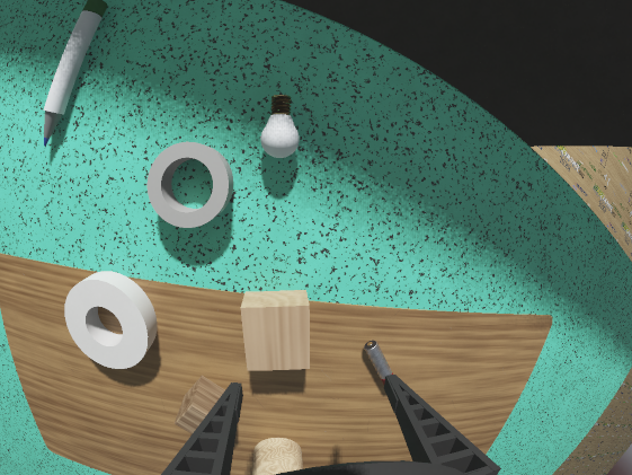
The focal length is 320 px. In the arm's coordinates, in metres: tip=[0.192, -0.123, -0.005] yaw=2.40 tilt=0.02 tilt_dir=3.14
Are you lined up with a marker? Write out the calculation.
Marker: at (71, 63)
Where the gripper would land: (304, 324)
Offset right in the picture ≈ -0.154 m
Offset up in the picture ≈ 0.178 m
Picture right, in the arm's axes = (cos(yaw), sin(yaw)) = (cos(2.40), sin(2.40)) = (-0.737, 0.675)
Picture up, in the arm's axes = (-sin(yaw), cos(yaw)) = (-0.675, -0.737)
Move = offset right × picture right + offset up × picture up = -0.154 × (-0.737, 0.675) + 0.178 × (-0.675, -0.737) = (-0.007, -0.235) m
New position = tip + move = (0.192, -0.123) + (-0.007, -0.235) = (0.185, -0.358) m
Distance to move = √((-0.007)² + (-0.235)²) = 0.235 m
Lined up (within 0.02 m)? 0.235 ≥ 0.02, so no
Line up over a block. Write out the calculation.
Block: at (276, 330)
Where the gripper would land: (304, 324)
Offset right in the picture ≈ -0.017 m
Offset up in the picture ≈ -0.003 m
Picture right, in the arm's axes = (cos(yaw), sin(yaw)) = (cos(2.40), sin(2.40)) = (-0.737, 0.675)
Picture up, in the arm's axes = (-sin(yaw), cos(yaw)) = (-0.675, -0.737)
Move = offset right × picture right + offset up × picture up = -0.017 × (-0.737, 0.675) + (-0.003) × (-0.675, -0.737) = (0.015, -0.009) m
New position = tip + move = (0.192, -0.123) + (0.015, -0.009) = (0.207, -0.132) m
Distance to move = √(0.015² + (-0.009)²) = 0.017 m
Lined up to begin with (within 0.02 m)? 0.017 < 0.02, so yes
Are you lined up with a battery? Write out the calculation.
Battery: at (377, 360)
Where the gripper would land: (304, 324)
Offset right in the picture ≈ 0.055 m
Offset up in the picture ≈ -0.042 m
Picture right, in the arm's axes = (cos(yaw), sin(yaw)) = (cos(2.40), sin(2.40)) = (-0.737, 0.675)
Picture up, in the arm's axes = (-sin(yaw), cos(yaw)) = (-0.675, -0.737)
Move = offset right × picture right + offset up × picture up = 0.055 × (-0.737, 0.675) + (-0.042) × (-0.675, -0.737) = (-0.012, 0.068) m
New position = tip + move = (0.192, -0.123) + (-0.012, 0.068) = (0.180, -0.055) m
Distance to move = √((-0.012)² + 0.068²) = 0.069 m
Lined up (within 0.02 m)? 0.069 ≥ 0.02, so no
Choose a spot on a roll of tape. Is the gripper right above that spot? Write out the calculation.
Roll of tape: at (165, 190)
Where the gripper would land: (304, 324)
Offset right in the picture ≈ -0.082 m
Offset up in the picture ≈ 0.082 m
Picture right, in the arm's axes = (cos(yaw), sin(yaw)) = (cos(2.40), sin(2.40)) = (-0.737, 0.675)
Picture up, in the arm's axes = (-sin(yaw), cos(yaw)) = (-0.675, -0.737)
Move = offset right × picture right + offset up × picture up = -0.082 × (-0.737, 0.675) + 0.082 × (-0.675, -0.737) = (0.005, -0.116) m
New position = tip + move = (0.192, -0.123) + (0.005, -0.116) = (0.197, -0.239) m
Distance to move = √(0.005² + (-0.116)²) = 0.116 m
Lined up (within 0.02 m)? 0.116 ≥ 0.02, so no
